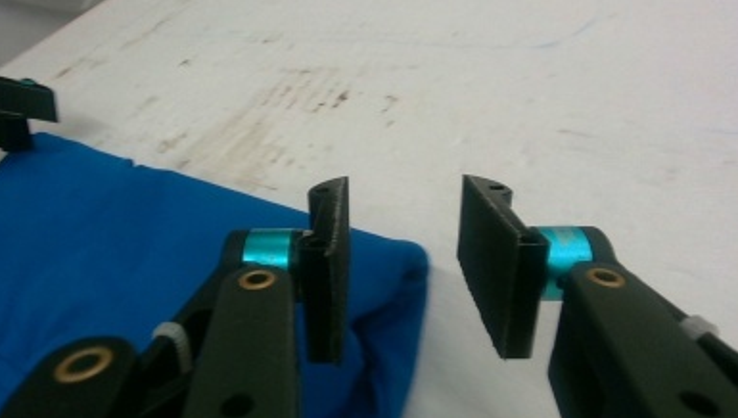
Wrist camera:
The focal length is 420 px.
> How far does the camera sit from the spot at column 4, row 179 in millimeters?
276
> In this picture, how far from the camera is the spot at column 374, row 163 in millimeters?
205
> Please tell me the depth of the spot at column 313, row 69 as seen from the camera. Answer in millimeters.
281
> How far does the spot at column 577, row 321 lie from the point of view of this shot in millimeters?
67
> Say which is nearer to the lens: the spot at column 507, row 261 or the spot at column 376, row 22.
spot at column 507, row 261
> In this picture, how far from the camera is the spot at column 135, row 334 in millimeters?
168
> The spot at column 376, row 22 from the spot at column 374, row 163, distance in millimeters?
150
